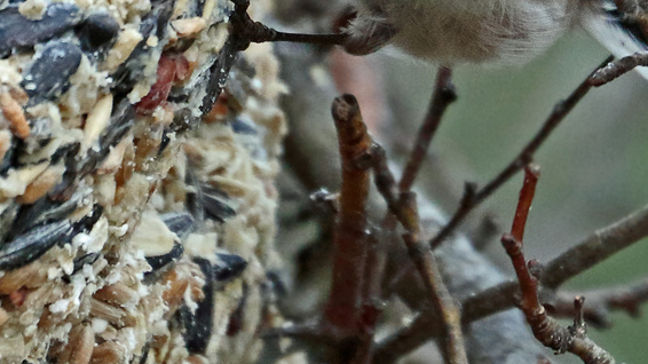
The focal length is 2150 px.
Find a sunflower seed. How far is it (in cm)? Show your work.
Position in the image: (198, 315)
Edges: (192, 353), (206, 261)
Apparent size = √((206 − 192)² + (353 − 261)²) = 93 px
Physical size ≈ 1.4 cm
Depth = focal length × physical size ÷ apparent size = 2150 × 1.4 ÷ 93 = 32.4 cm
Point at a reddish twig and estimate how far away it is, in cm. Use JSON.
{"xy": [349, 314], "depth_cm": 33.4}
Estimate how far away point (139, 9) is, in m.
0.293
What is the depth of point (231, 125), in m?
0.351
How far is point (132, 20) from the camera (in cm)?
29.2
